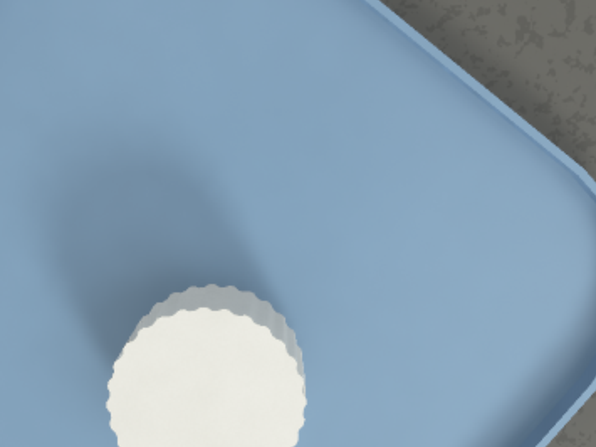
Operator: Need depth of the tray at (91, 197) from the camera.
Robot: 8.8 inches
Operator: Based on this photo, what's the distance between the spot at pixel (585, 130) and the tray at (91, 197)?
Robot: 6.0 inches
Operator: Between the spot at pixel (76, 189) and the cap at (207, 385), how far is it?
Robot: 2.8 inches
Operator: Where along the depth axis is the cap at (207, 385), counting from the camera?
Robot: 8.3 inches
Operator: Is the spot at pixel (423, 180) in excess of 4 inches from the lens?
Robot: yes
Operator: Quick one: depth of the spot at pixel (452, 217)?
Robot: 8.9 inches
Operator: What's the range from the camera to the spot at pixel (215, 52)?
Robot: 8.5 inches
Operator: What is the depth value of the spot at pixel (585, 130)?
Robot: 8.9 inches
